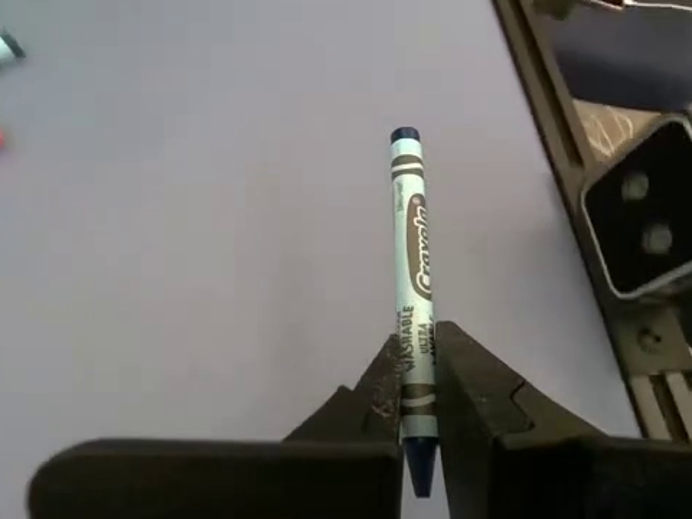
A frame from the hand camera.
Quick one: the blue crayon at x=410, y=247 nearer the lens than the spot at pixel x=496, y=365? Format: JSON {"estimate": false}
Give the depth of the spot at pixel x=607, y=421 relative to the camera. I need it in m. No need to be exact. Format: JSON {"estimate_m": 0.14}
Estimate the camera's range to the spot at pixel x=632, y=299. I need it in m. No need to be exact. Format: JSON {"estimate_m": 0.14}
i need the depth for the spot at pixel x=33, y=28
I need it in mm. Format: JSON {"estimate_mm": 181}
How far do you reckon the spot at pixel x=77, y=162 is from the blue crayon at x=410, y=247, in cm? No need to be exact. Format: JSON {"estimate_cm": 12}
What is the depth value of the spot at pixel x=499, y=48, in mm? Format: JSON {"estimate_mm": 213}
